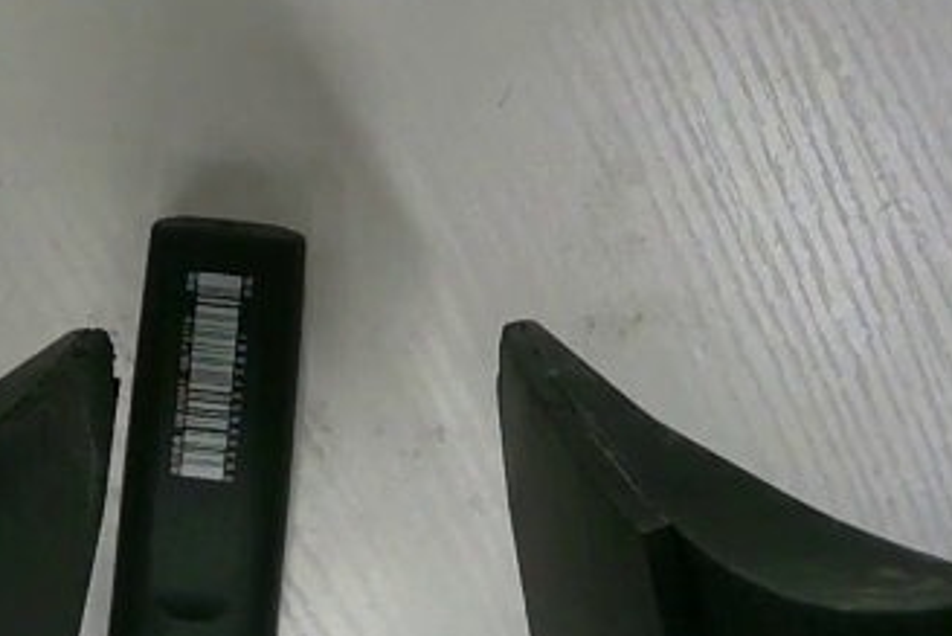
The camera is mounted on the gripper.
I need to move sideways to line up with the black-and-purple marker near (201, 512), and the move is 17 mm left.
